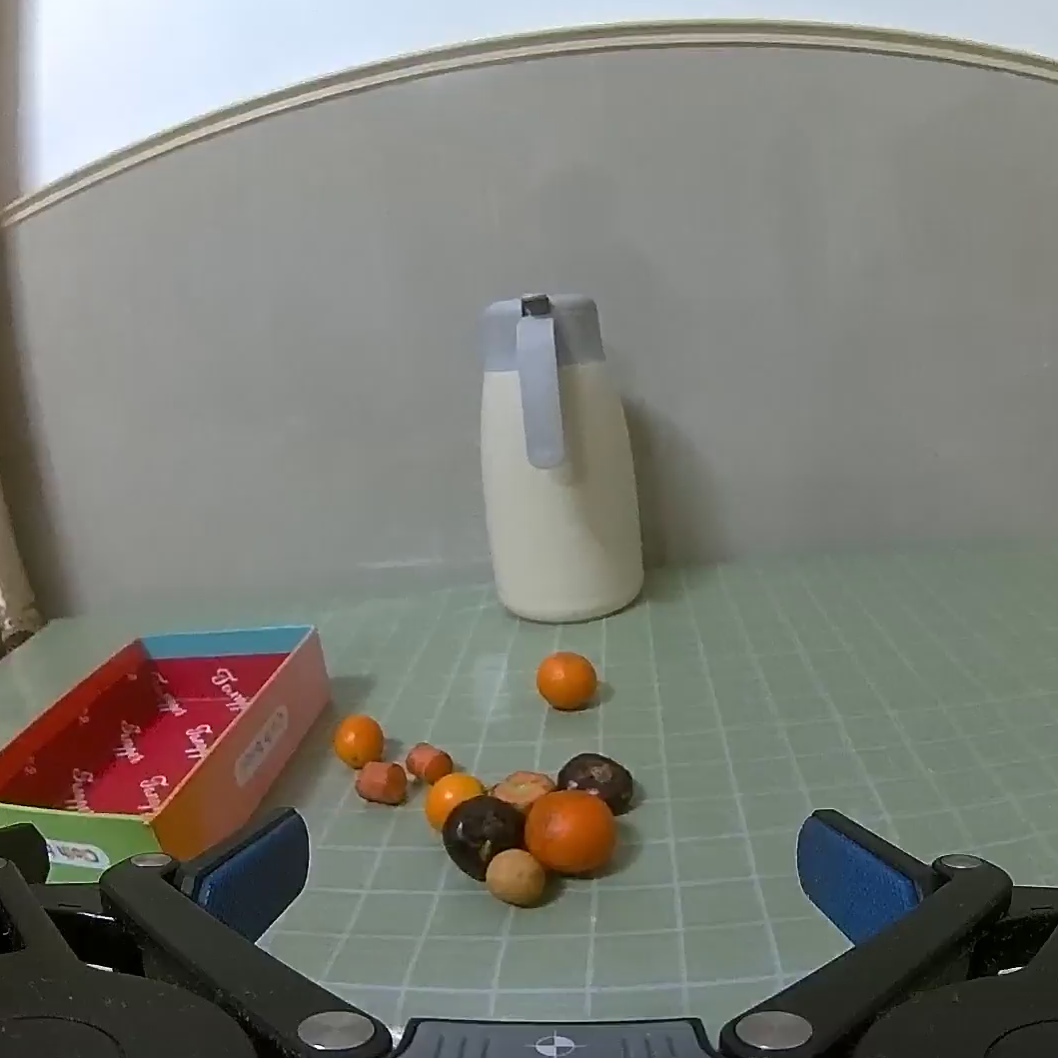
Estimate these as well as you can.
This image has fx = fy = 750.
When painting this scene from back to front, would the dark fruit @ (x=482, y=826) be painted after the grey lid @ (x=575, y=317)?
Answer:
yes
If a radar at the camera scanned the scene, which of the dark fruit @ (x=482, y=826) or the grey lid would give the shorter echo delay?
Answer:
the dark fruit
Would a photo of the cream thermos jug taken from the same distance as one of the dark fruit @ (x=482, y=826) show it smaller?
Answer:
no
